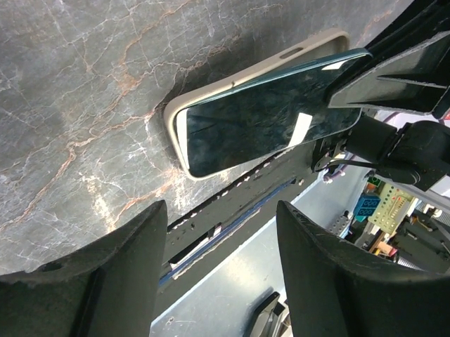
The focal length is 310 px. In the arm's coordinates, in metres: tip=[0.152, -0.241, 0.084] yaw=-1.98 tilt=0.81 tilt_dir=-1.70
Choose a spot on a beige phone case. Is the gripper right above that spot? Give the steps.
Beige phone case: at (253, 70)
Going straight down, the gripper lands at: (133, 144)
Offset right in the image ≈ 0.077 m
Offset up in the image ≈ 0.036 m
Image right, in the arm's axes = (cos(yaw), sin(yaw)) = (cos(-1.98), sin(-1.98)) = (-0.398, -0.917)
Image up, in the arm's axes = (-sin(yaw), cos(yaw)) = (0.917, -0.398)
Move = offset right × image right + offset up × image up = 0.077 × (-0.398, -0.917) + 0.036 × (0.917, -0.398) = (0.002, -0.085) m
Target = tip + move = (0.152, -0.241) + (0.002, -0.085) = (0.154, -0.326) m
Length of the move = √(0.002² + (-0.085)²) = 0.085 m
Lined up (within 0.02 m)? 0.085 ≥ 0.02, so no
